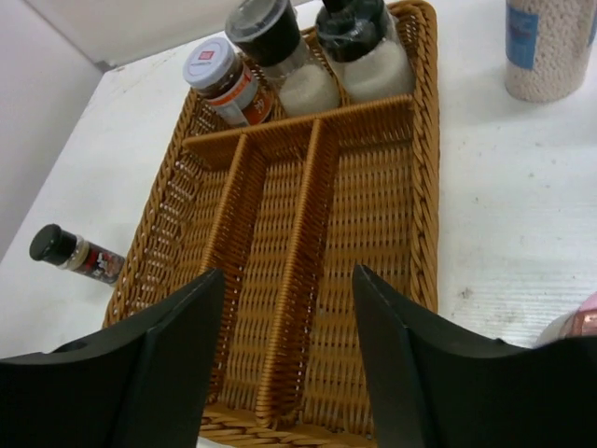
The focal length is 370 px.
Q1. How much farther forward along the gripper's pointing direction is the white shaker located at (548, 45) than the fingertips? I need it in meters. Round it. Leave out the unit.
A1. 0.19

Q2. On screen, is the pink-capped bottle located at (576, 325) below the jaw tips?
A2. Yes

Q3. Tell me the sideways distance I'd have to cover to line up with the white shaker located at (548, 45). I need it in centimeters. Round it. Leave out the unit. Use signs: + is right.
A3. +19

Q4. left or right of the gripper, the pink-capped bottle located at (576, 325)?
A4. right

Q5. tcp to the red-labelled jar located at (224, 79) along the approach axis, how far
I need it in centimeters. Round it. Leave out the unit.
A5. 28

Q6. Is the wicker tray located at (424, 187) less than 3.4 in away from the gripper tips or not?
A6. No

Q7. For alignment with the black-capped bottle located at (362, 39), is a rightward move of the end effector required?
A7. Yes

